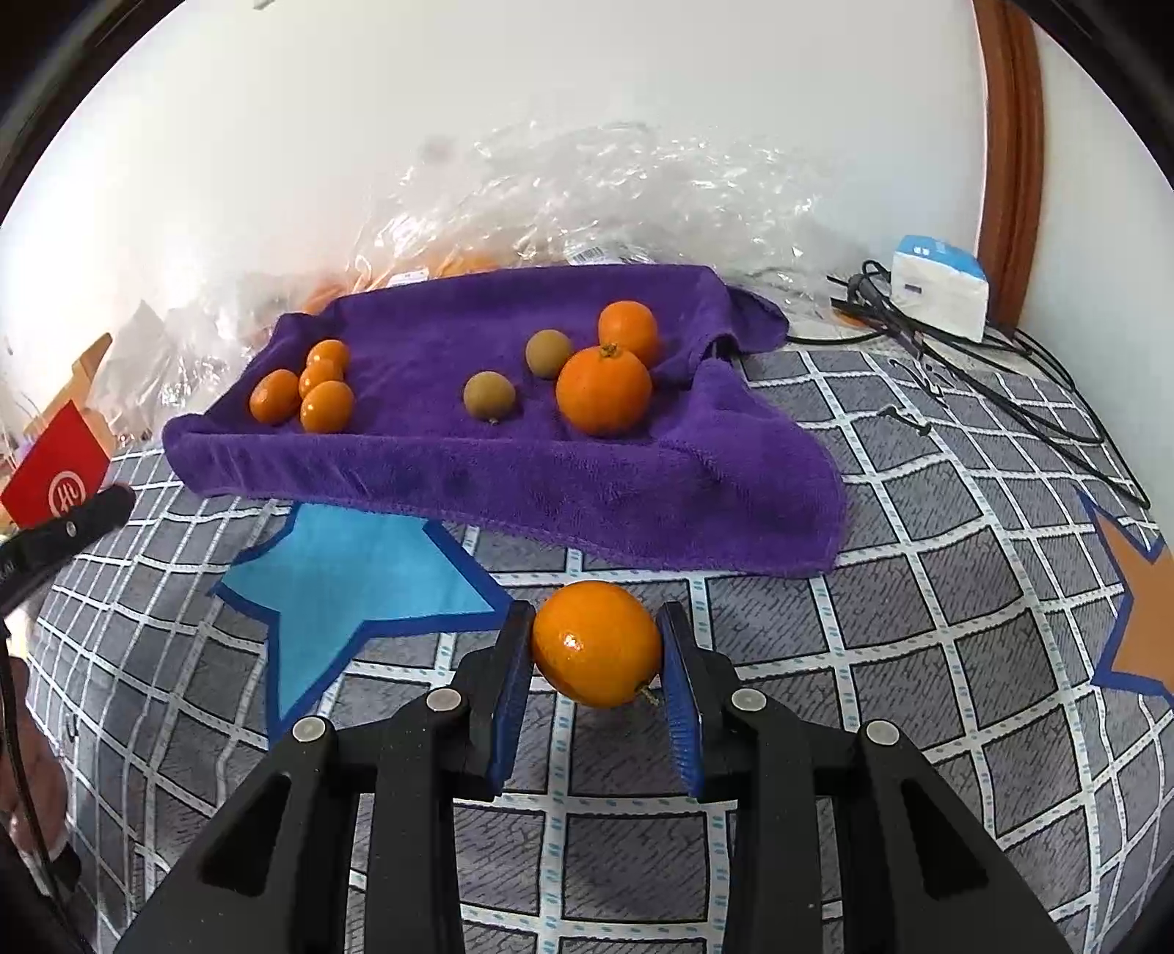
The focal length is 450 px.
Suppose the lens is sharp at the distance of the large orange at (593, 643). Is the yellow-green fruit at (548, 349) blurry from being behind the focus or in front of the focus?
behind the focus
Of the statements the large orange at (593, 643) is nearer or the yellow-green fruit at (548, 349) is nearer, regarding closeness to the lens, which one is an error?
the yellow-green fruit is nearer
